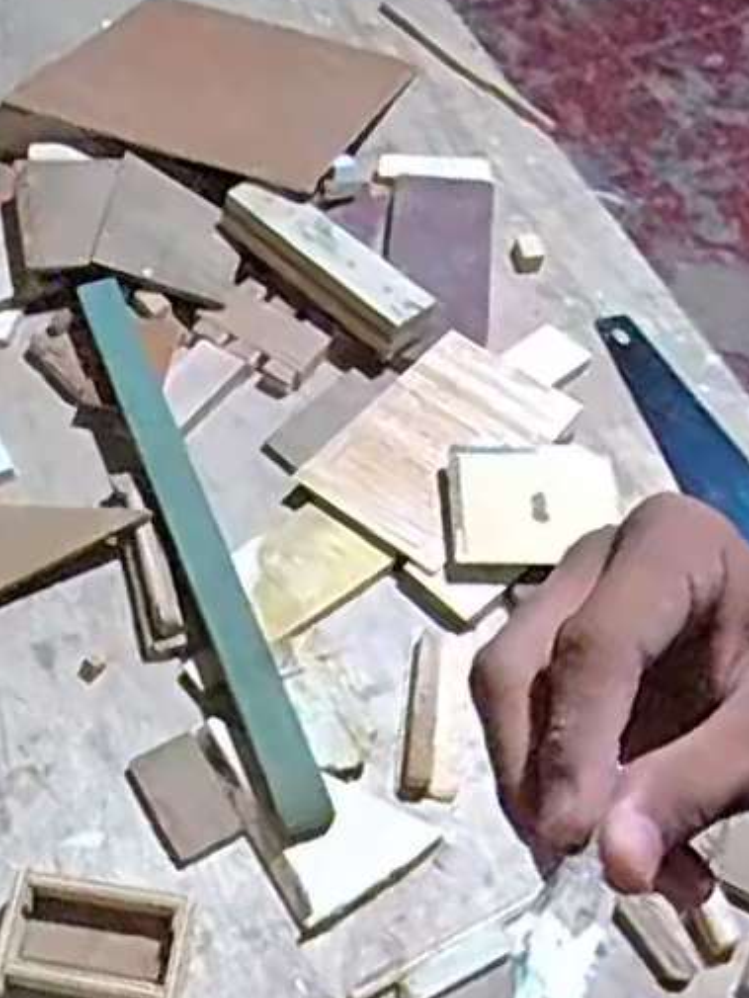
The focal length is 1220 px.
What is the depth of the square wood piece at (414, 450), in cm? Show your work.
Edges: (511, 367), (358, 531)
Actual size: about 17.9 cm
Size in pixels = sqrt((511 - 358)^2 + (531 - 367)^2) = 224 px
Distance = focal length * actual size / size in pixels = 1220 * 17.9 / 224 = 97.5 cm
